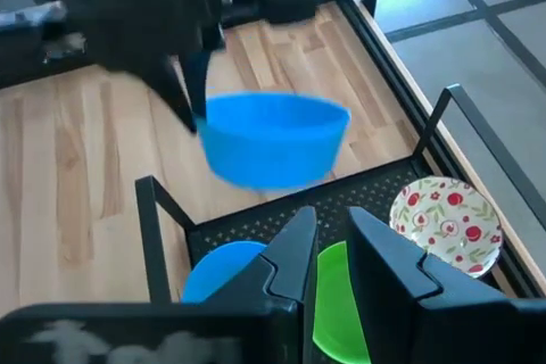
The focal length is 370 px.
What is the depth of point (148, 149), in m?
0.522
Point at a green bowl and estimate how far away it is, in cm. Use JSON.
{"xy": [340, 341], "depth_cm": 38.5}
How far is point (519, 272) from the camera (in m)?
0.413
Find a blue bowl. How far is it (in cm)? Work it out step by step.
Pixel: (284, 137)
Endpoints: (201, 141), (340, 141)
Size in pixels = 340 - 201 = 139 px
Actual size: about 9.5 cm
Depth = focal length * actual size / size in pixels = 370 * 9.5 / 139 = 25.3 cm
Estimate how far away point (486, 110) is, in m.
1.567
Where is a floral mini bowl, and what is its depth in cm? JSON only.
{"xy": [444, 216], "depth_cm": 44.2}
